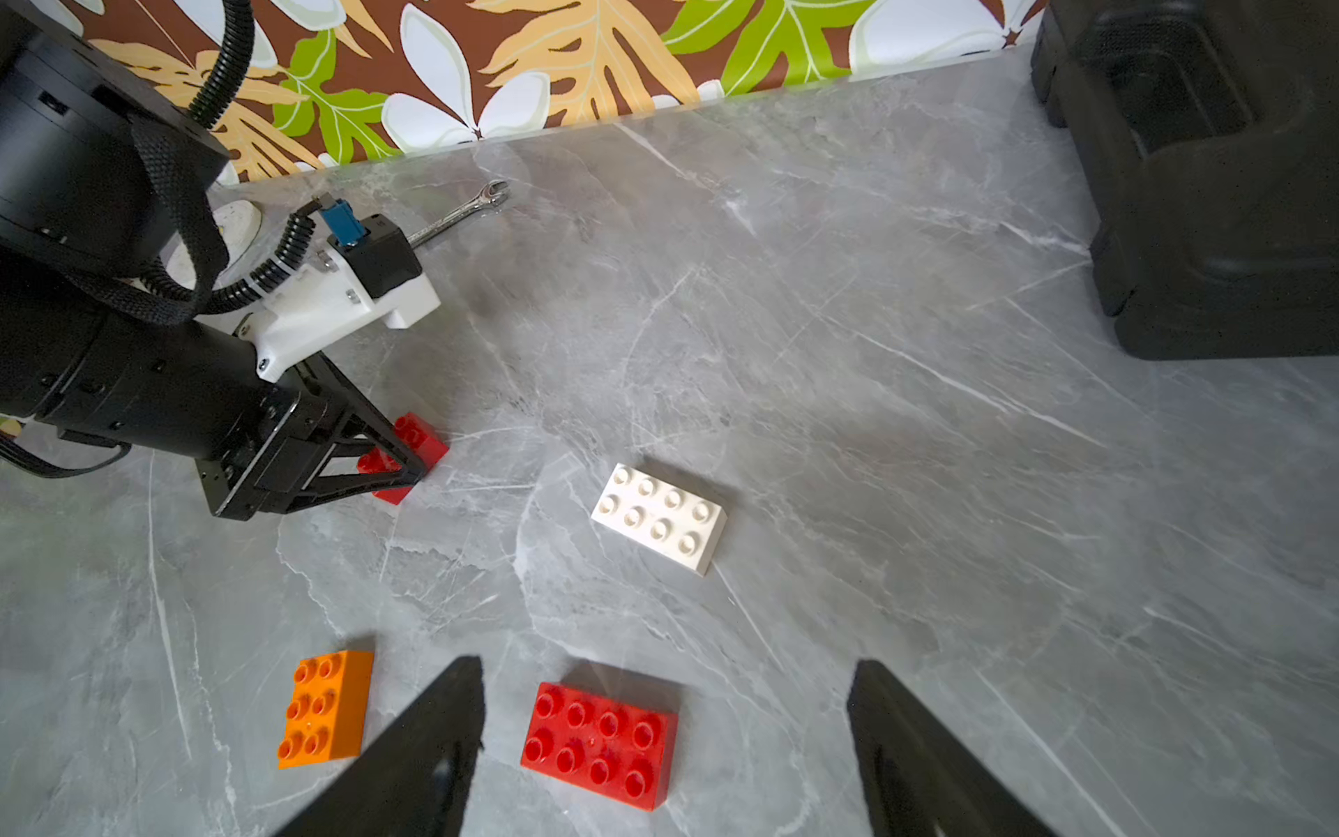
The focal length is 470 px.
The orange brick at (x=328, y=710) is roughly 3.9 centimeters across.
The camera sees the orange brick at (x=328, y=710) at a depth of 24.6 centimeters.
